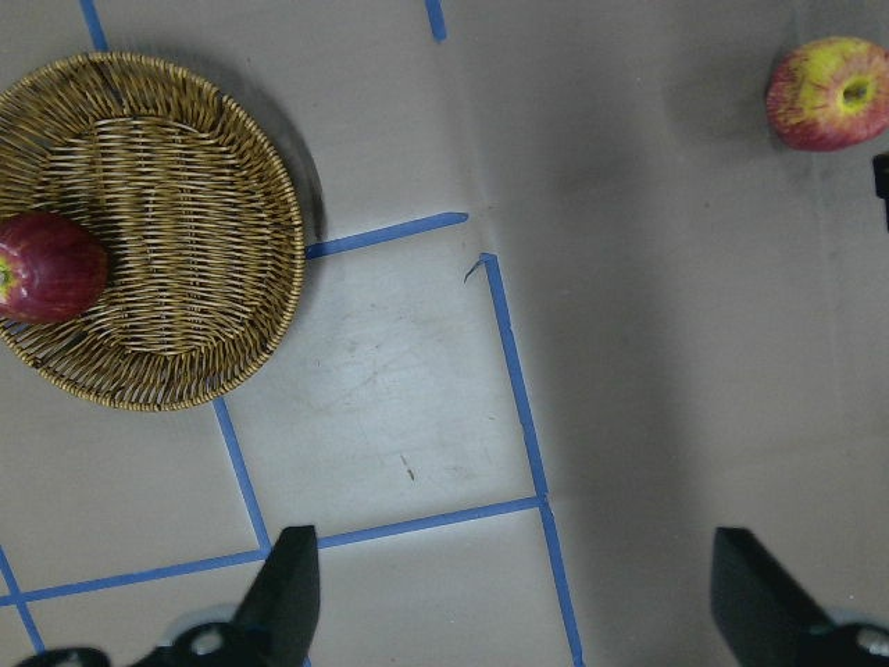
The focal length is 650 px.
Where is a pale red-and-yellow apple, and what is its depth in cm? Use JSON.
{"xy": [828, 89], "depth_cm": 38.3}
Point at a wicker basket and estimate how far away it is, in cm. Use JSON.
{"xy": [118, 142], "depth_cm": 46.1}
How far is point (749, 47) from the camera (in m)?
0.435
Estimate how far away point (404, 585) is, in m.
0.548
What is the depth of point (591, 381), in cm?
49.8
